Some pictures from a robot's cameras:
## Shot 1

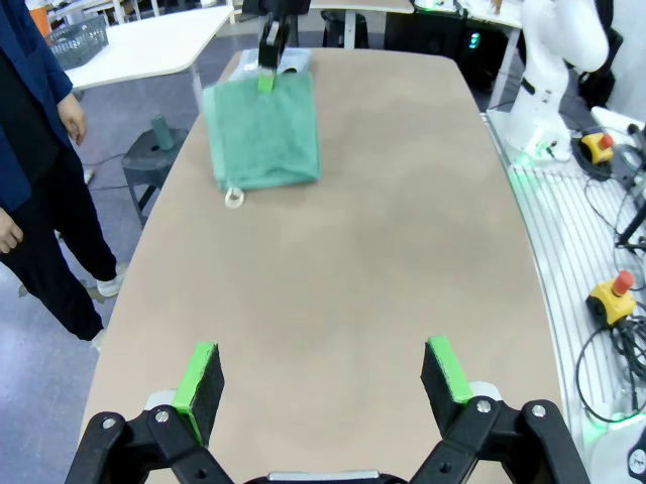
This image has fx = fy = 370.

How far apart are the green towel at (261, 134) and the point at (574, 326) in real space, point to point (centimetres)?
65.4 centimetres

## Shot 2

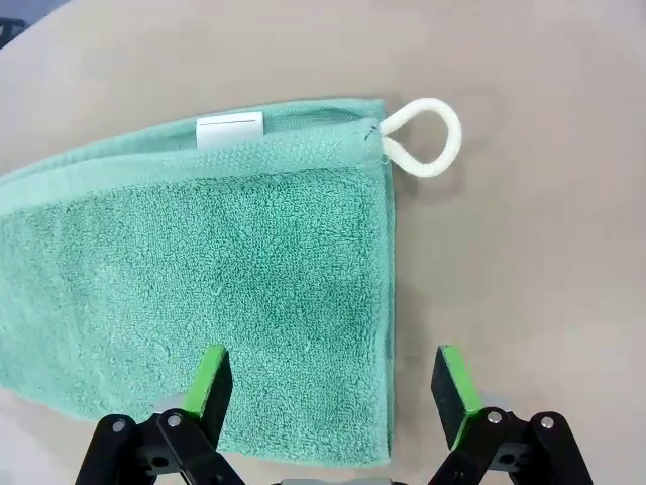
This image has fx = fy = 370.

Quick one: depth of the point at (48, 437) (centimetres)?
23.2 centimetres

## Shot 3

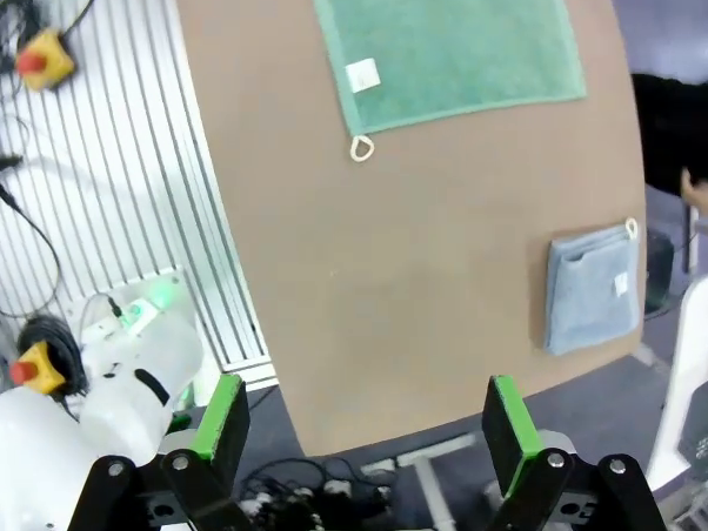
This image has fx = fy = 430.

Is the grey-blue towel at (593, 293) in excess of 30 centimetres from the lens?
yes

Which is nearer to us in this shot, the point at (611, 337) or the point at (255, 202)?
the point at (255, 202)

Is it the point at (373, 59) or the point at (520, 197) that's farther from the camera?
the point at (520, 197)

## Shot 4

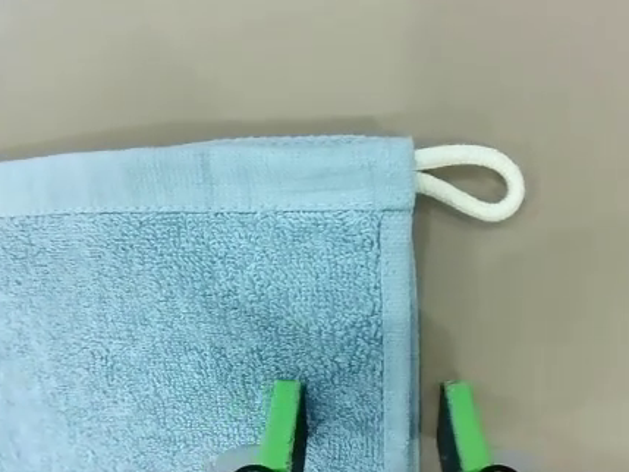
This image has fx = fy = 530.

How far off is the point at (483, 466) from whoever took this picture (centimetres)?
9.9 centimetres

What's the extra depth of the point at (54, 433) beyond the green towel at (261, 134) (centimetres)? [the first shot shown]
54.3 centimetres

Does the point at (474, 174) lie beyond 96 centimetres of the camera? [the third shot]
no

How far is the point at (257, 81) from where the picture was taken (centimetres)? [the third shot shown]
44.3 centimetres

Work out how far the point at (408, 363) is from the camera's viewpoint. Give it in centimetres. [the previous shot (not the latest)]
56.5 centimetres

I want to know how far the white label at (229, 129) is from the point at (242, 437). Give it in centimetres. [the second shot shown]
15.2 centimetres

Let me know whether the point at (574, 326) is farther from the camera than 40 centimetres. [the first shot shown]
yes

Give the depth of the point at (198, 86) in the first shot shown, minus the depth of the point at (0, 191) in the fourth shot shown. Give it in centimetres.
106.5 centimetres

